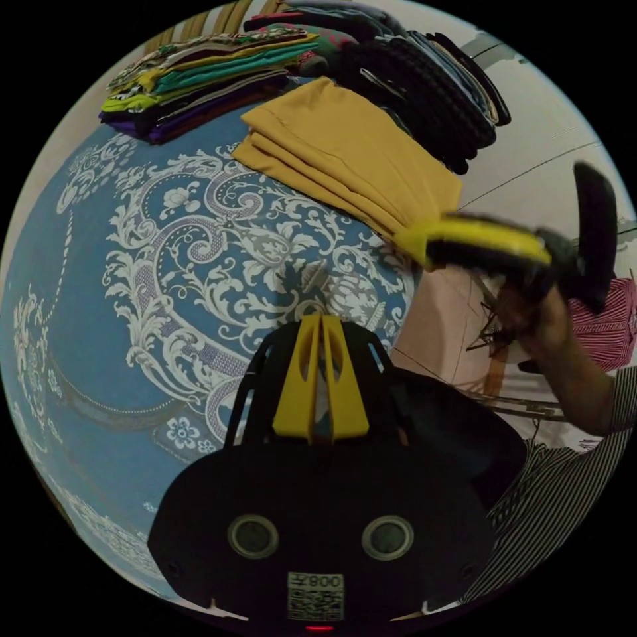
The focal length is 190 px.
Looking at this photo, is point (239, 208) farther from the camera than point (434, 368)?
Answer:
no
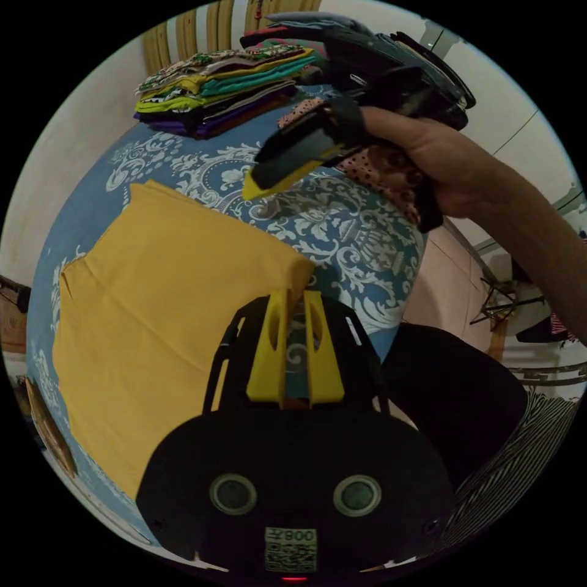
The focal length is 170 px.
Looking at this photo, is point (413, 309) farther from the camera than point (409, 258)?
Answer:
yes
